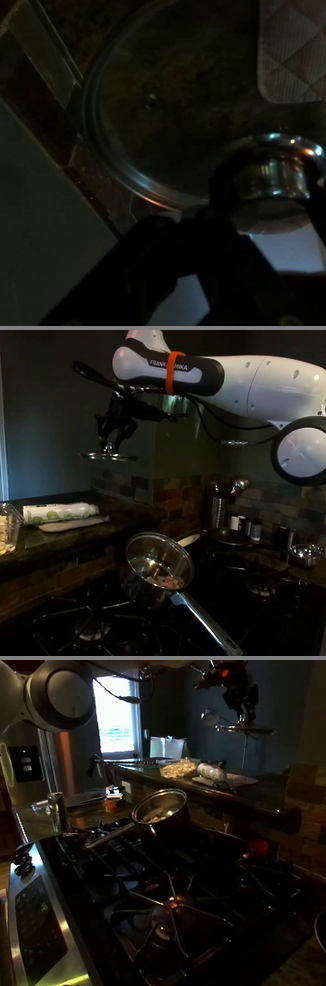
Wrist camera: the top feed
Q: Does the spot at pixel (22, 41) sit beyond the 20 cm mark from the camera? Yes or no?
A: Yes.
